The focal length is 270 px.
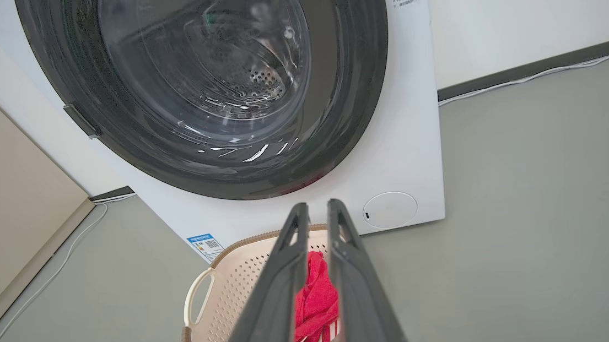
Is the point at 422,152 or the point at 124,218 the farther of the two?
the point at 124,218

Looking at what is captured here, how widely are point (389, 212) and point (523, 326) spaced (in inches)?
11.43

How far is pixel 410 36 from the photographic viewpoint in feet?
1.203

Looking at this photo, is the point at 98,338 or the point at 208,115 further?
the point at 98,338

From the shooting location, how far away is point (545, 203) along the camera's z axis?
535 mm

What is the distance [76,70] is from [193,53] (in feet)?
0.597

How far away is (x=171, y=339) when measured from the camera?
1.994 feet

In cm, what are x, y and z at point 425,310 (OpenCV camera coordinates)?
(21.4, 24.7, 45.7)

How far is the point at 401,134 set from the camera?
1.503 feet

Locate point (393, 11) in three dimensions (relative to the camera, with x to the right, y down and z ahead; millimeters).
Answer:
(114, -206, 351)

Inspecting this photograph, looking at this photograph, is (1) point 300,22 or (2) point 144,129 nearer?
(1) point 300,22

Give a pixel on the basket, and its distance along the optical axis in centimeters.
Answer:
(237, 289), 54.9 centimeters

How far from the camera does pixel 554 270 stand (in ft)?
1.399

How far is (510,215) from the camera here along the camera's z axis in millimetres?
545

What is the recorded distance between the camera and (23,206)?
46.76 inches

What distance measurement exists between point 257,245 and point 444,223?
0.411m

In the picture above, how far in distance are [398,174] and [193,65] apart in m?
0.402

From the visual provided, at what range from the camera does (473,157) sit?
72.7 centimetres
